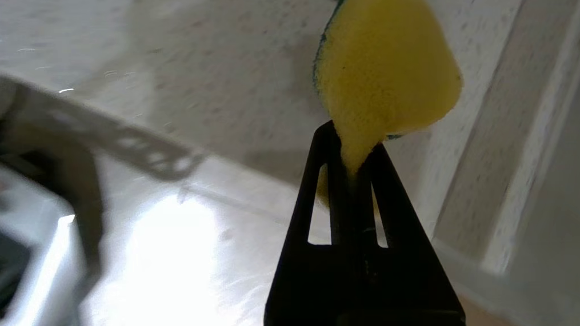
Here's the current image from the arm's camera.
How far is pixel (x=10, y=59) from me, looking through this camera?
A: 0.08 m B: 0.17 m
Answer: B
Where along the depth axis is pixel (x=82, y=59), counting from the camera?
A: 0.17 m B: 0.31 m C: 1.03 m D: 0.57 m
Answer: A
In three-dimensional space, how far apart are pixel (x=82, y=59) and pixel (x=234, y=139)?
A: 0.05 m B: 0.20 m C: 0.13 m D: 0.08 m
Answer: D
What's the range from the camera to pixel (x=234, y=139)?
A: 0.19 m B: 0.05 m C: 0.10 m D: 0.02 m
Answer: A
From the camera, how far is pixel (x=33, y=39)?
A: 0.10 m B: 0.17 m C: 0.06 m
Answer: B
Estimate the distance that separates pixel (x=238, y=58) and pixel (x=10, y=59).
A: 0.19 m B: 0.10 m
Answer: B
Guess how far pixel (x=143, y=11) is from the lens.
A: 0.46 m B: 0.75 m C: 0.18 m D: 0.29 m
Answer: C
